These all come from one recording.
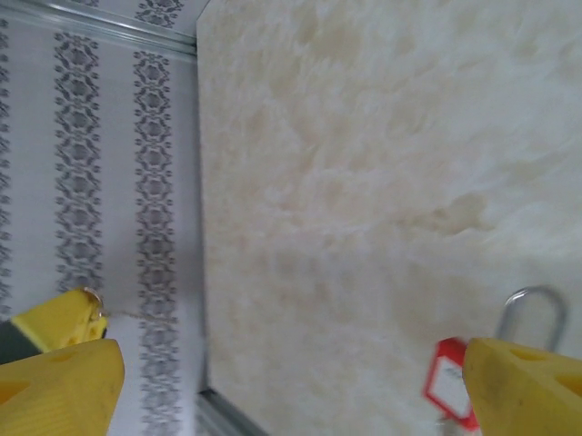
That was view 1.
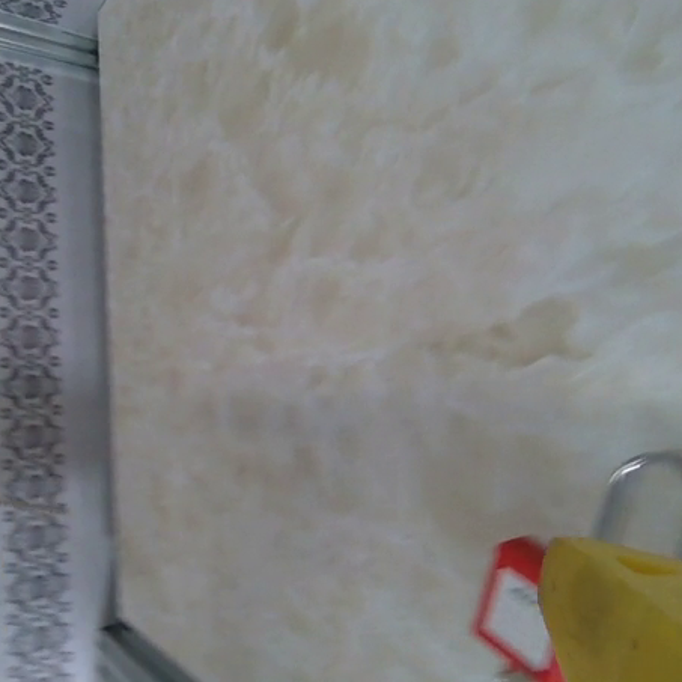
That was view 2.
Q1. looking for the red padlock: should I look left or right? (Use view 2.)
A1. Right

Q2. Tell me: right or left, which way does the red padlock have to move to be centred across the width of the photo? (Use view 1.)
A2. Left

